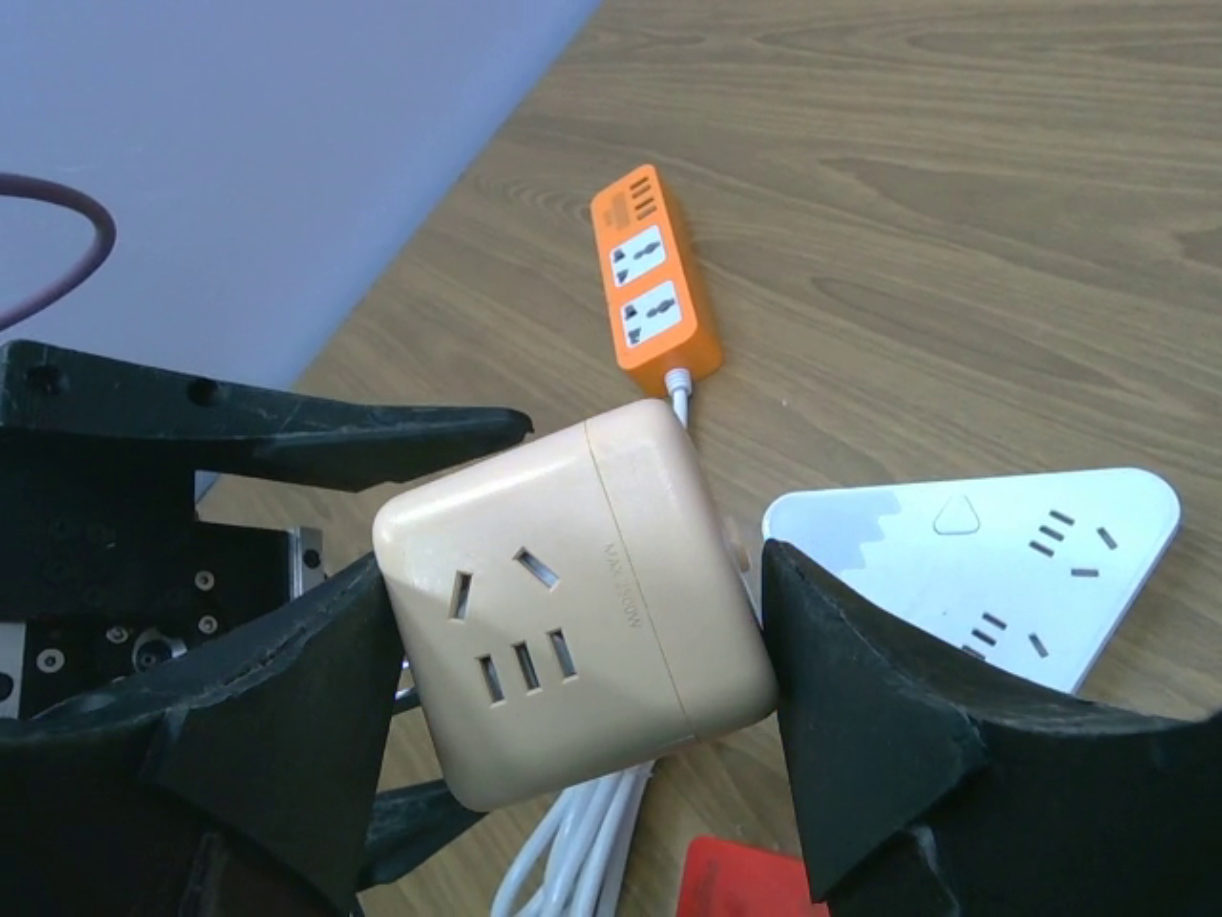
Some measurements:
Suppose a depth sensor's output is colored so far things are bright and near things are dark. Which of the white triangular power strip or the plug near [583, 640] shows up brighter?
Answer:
the white triangular power strip
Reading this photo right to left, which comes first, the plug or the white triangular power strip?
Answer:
the white triangular power strip
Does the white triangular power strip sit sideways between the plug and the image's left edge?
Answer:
no
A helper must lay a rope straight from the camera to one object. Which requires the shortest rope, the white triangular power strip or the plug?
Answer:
the plug
